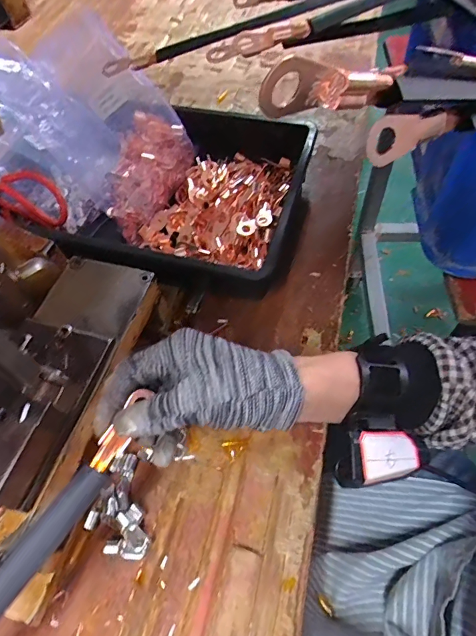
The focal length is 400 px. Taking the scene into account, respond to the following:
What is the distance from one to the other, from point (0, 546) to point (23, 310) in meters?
0.171

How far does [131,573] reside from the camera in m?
0.317

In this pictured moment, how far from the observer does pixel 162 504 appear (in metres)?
0.340

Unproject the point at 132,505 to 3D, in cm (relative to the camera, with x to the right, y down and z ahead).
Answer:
(-8.6, 15.3, 33.1)

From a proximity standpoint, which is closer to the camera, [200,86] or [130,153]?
[130,153]

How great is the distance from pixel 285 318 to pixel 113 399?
0.739 ft

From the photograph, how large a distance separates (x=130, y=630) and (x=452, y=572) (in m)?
0.292

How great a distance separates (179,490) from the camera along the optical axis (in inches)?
13.54

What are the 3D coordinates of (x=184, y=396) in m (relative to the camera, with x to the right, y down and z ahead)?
(-0.032, 0.046, 0.238)

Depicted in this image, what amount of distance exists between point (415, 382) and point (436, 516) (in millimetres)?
275

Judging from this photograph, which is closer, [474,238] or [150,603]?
[150,603]

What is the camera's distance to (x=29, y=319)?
0.336m

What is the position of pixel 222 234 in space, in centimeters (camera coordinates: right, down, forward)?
(-1.7, -9.5, 46.3)

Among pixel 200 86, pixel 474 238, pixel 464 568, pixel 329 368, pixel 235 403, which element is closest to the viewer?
pixel 235 403

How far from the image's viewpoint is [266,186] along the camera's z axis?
0.480 m

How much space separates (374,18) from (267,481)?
0.397 metres

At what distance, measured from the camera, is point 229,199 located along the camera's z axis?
475mm

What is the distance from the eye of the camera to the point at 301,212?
0.499 metres

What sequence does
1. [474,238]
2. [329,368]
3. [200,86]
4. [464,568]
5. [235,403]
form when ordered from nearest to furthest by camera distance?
[235,403]
[329,368]
[464,568]
[474,238]
[200,86]

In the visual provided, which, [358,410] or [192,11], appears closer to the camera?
[358,410]

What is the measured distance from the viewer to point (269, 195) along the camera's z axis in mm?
470

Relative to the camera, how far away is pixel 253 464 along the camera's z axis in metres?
0.352

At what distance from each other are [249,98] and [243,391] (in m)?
0.540
